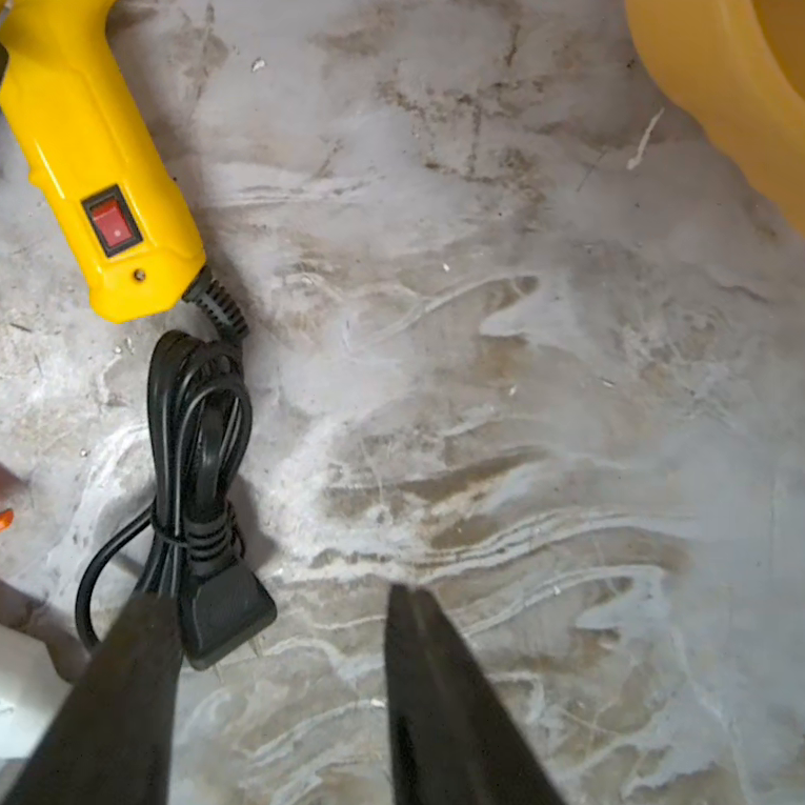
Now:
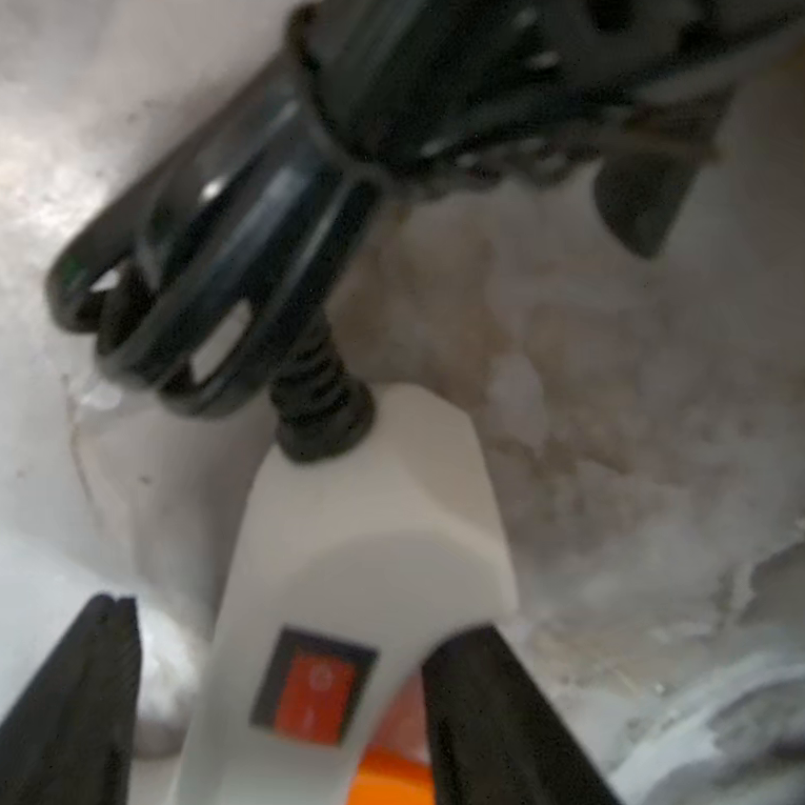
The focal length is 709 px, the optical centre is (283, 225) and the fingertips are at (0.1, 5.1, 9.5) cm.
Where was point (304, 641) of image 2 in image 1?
out of view
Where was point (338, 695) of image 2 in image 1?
out of view
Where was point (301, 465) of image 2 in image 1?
out of view
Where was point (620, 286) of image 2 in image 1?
[4, 241]
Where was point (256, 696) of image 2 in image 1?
out of view
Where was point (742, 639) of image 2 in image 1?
[112, 418]
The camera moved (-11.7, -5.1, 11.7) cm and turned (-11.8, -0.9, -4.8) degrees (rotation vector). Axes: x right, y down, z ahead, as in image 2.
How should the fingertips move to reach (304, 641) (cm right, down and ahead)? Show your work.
Same point in image 1: out of view, so can't triangulate
Depth: about 7.3 cm
Right of the camera: about 0.2 cm
Down from the camera: about 4.0 cm
Offset = (right, down, depth) - fingertips = (0.2, 4.0, 7.3) - (0.1, 5.1, 9.5) = (0.1, -1.1, -2.2) cm
If I closed now, would that point be between the fingertips? no
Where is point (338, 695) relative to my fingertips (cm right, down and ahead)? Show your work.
Same point in image 1: out of view, so can't triangulate
Depth: about 7.6 cm
Right of the camera: about 0.6 cm
Down from the camera: about 4.7 cm
Offset = (right, down, depth) - fingertips = (0.6, 4.7, 7.6) - (0.1, 5.1, 9.5) = (0.5, -0.4, -1.9) cm
If I closed now, would that point be between the fingertips? maybe
